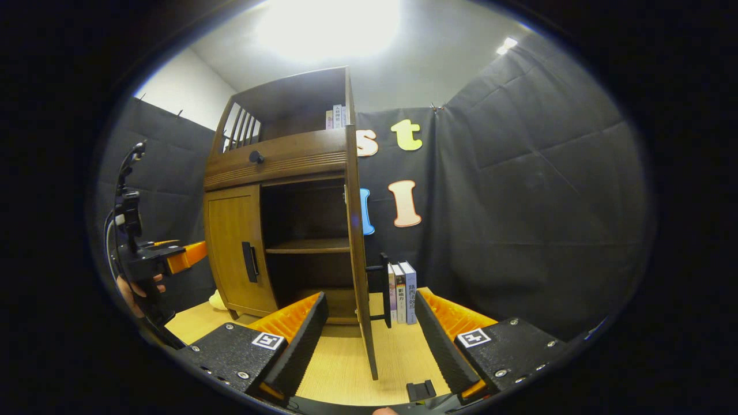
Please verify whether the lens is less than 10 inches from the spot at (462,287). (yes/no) no
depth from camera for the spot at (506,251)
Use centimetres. 55.4 centimetres
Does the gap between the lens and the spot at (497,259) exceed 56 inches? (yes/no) no
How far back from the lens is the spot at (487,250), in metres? 0.651 metres
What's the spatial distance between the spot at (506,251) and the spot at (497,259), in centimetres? 5.5 centimetres
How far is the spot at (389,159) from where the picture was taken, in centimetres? 115.6 centimetres
